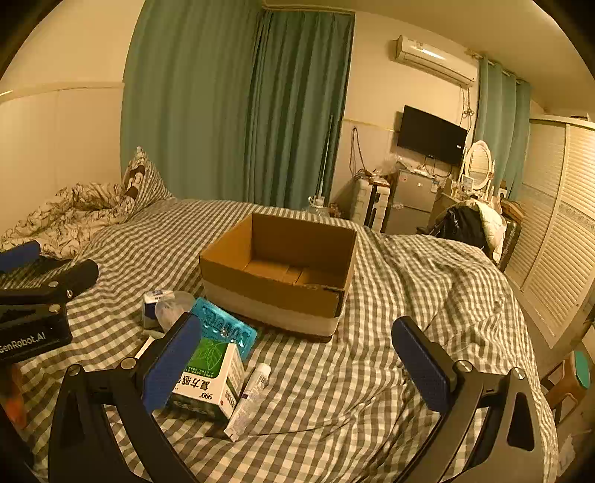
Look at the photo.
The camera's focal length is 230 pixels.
nearer item, the small fridge near column 413, row 201 vs the small blue-white pack near column 151, row 303 ... The small blue-white pack
the rumpled blanket near column 446, row 275 camera depth ... 46 cm
the white tube near column 249, row 398 distance from lens ... 22 cm
camera depth of the teal pill organiser near column 227, row 327 ... 28 cm
the green medicine box near column 208, row 379 observed depth ... 19 cm
